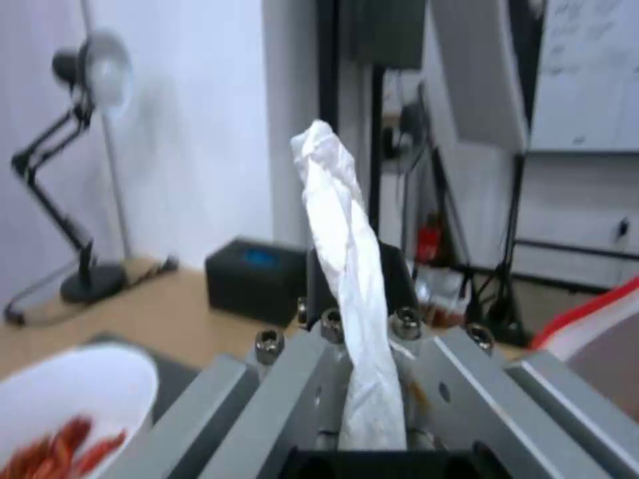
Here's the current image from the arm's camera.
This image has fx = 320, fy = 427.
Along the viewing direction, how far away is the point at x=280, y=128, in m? 0.776 meters
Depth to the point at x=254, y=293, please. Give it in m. 0.678 meters
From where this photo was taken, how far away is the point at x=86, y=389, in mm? 477 millimeters
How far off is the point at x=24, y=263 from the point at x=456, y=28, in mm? 1808 millimeters
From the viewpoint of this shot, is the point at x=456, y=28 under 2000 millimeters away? yes
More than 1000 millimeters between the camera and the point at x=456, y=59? yes
